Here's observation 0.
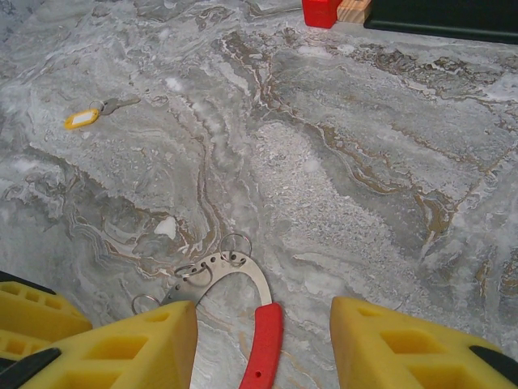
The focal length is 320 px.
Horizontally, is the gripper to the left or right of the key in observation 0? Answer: Right
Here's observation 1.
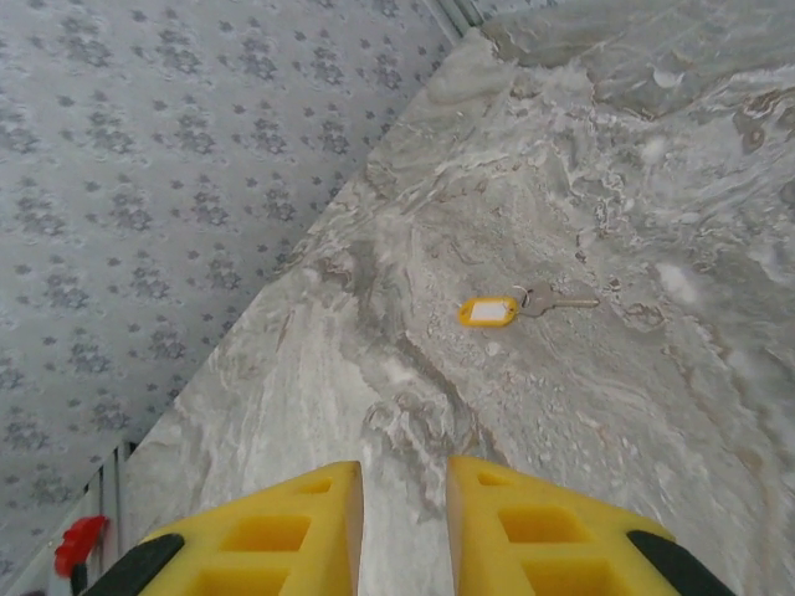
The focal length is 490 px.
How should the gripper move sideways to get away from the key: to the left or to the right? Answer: Left
